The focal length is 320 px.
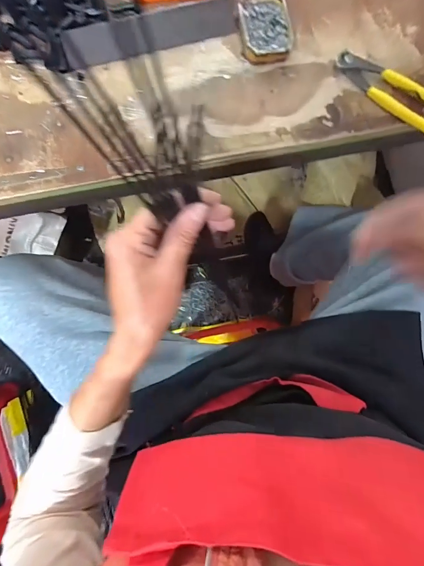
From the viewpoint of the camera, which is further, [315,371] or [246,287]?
[246,287]

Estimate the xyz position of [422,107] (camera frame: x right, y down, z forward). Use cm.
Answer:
(26.1, -21.7, 39.6)

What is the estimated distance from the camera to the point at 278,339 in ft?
1.460

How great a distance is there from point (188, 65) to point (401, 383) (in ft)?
1.683

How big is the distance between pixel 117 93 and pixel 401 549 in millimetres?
489

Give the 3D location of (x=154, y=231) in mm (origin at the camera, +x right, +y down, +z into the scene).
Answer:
(-44, -39, 246)

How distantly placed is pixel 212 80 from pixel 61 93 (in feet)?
0.632

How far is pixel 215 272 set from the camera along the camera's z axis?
109.5 centimetres

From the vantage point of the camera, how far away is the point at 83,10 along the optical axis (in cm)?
40.2

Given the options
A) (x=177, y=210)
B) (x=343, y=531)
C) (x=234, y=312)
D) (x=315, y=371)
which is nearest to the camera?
(x=343, y=531)

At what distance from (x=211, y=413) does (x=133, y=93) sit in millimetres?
416

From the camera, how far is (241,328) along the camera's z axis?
3.207 ft

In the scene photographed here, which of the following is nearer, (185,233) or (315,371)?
(185,233)

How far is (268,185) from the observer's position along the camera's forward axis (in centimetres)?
115.5

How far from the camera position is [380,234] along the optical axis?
10.95 inches

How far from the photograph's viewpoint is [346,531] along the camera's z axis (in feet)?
0.575

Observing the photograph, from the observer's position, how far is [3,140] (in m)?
0.387

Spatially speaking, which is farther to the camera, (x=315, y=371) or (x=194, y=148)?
(x=315, y=371)

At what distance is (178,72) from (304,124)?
17.2 cm

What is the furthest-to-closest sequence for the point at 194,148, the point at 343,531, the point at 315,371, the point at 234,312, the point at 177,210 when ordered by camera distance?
the point at 234,312, the point at 315,371, the point at 194,148, the point at 177,210, the point at 343,531

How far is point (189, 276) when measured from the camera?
1.091 m

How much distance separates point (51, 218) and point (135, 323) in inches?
25.71

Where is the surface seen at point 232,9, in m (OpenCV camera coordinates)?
(0.026, -0.349, 0.407)
